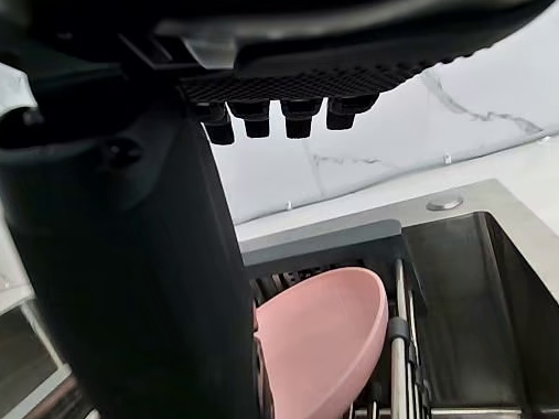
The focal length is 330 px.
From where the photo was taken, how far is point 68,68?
49 mm

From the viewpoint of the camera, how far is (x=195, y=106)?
7.3cm

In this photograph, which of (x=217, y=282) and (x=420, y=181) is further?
(x=420, y=181)

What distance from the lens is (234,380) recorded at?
0.070 metres

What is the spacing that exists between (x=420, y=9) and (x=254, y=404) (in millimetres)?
85

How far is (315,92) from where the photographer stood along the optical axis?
3.08 inches

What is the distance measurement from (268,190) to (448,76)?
0.288 m

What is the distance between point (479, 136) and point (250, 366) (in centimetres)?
45.3

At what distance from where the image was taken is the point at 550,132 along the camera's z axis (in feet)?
1.325

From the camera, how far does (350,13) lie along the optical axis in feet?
0.155

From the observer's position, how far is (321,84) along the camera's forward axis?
0.072 meters

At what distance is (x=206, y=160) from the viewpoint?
2.62 inches

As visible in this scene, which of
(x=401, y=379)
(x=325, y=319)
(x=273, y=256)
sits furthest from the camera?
(x=273, y=256)

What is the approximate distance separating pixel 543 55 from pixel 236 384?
1.591ft

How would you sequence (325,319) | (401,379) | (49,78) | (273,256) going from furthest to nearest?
(273,256) > (325,319) > (401,379) > (49,78)

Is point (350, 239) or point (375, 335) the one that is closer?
point (375, 335)

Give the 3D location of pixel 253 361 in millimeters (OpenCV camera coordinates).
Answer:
(-6, 35, 79)

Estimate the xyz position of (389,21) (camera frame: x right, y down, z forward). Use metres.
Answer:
(0.016, -0.028, 0.048)

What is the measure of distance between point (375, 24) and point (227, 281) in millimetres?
52

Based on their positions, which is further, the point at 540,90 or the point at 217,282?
the point at 540,90

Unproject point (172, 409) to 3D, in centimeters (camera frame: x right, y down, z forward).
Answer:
(-2.0, 3.7, 6.3)

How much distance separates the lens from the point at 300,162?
1.641 ft
